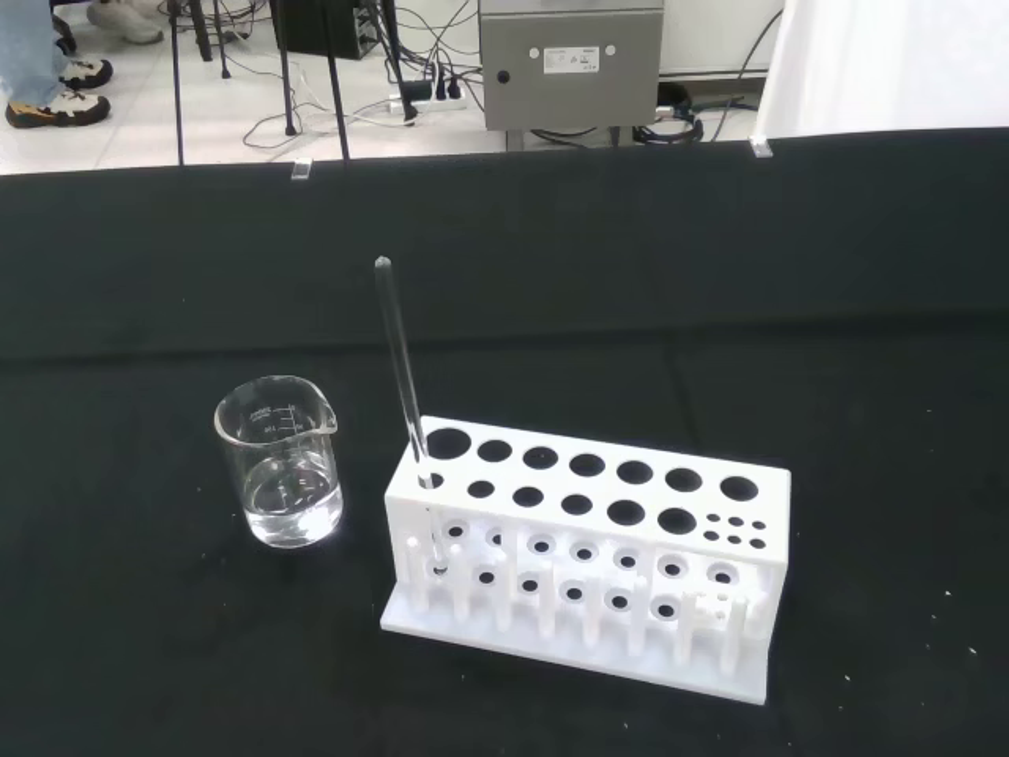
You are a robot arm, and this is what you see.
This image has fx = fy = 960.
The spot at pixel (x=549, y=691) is 0.0cm above the table.
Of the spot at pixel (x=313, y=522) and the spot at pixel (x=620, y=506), the spot at pixel (x=313, y=522) is lower.
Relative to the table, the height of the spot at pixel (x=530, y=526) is 8.2cm.
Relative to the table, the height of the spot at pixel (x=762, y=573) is 7.8cm.
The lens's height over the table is 49.8cm.
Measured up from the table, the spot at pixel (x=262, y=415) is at 7.0cm.
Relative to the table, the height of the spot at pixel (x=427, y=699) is 0.0cm.
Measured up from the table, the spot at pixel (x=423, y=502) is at 8.6cm.
